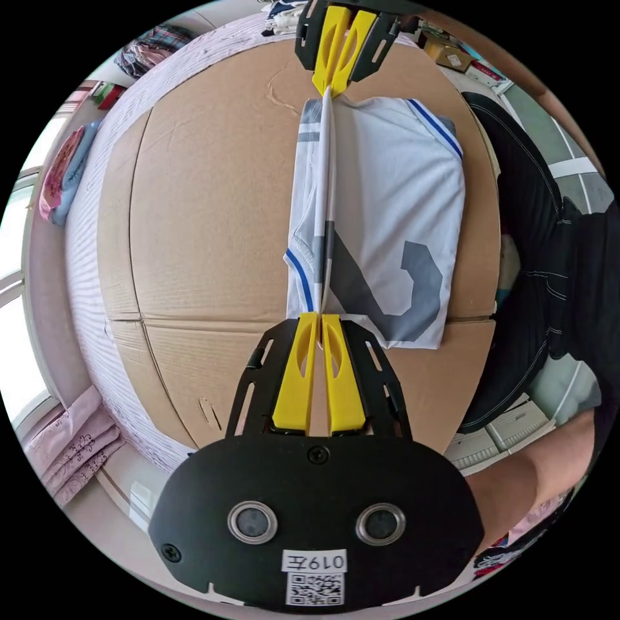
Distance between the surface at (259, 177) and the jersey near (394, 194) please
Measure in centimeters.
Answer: 26.4 cm.
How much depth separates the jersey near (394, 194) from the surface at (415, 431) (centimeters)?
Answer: 15.8 cm.
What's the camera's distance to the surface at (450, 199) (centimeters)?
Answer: 24.2 cm.
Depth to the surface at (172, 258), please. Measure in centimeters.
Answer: 38.3 cm.
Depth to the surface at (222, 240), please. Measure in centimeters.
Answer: 34.8 cm.
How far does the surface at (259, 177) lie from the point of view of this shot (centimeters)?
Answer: 29.4 cm.
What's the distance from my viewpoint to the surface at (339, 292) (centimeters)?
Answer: 33.2 cm.
